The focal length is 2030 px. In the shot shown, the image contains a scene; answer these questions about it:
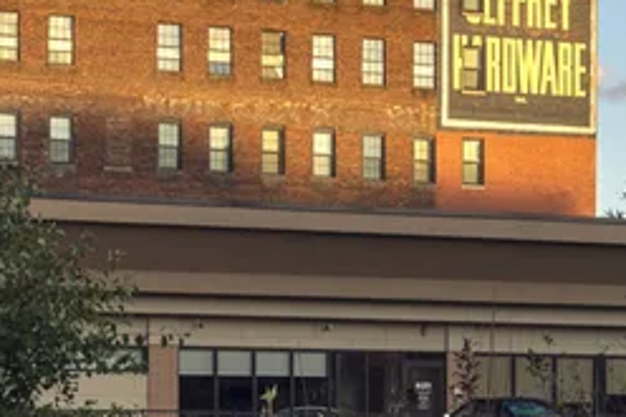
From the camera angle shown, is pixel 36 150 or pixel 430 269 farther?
pixel 36 150

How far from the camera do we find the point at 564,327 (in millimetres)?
62060

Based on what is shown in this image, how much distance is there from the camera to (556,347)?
6183cm

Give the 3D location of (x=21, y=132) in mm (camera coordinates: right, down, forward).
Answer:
(-10922, -2831, 75707)

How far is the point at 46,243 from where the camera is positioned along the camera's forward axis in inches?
512

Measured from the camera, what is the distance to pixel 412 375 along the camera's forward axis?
2368 inches

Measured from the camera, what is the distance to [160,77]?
78.6 metres

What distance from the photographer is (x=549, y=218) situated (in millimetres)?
62099

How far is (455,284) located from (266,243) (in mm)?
5975

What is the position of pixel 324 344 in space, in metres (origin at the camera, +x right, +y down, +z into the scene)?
(0.33, 3.98, 59.53)

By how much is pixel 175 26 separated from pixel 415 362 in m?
23.7

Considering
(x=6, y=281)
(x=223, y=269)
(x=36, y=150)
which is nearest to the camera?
(x=6, y=281)

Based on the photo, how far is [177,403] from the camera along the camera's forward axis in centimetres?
5759

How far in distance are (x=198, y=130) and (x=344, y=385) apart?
71.5 feet

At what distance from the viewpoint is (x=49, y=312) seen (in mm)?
12484

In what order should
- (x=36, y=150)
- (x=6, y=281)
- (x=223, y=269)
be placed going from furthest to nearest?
(x=36, y=150), (x=223, y=269), (x=6, y=281)

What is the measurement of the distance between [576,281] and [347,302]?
24.1 ft

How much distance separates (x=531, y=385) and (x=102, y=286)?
50.0 m

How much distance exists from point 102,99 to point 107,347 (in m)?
65.0

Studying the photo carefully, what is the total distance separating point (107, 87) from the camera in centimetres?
7748

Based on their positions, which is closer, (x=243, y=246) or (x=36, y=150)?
(x=243, y=246)

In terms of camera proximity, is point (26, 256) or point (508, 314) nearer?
point (26, 256)

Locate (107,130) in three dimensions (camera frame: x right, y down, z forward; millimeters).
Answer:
(-7859, -2985, 77298)
